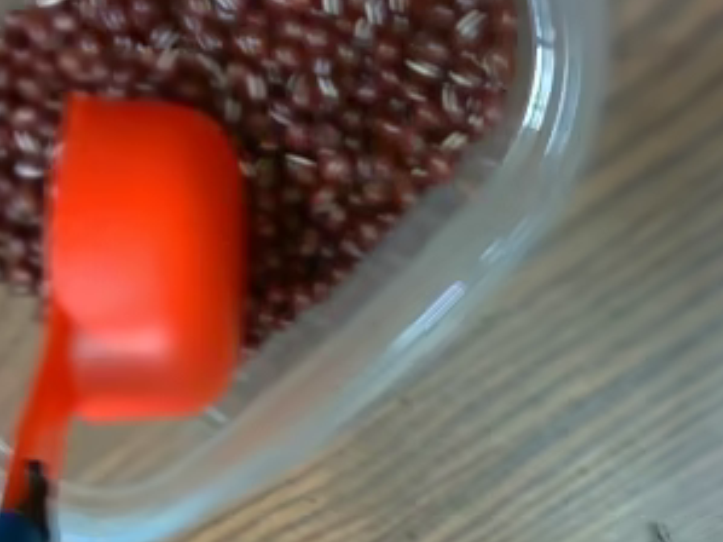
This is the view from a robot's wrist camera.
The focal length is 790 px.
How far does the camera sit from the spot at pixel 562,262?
About 0.191 m.
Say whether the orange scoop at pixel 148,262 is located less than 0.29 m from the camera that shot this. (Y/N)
Y
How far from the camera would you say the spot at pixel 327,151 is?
0.168 m, roughly.
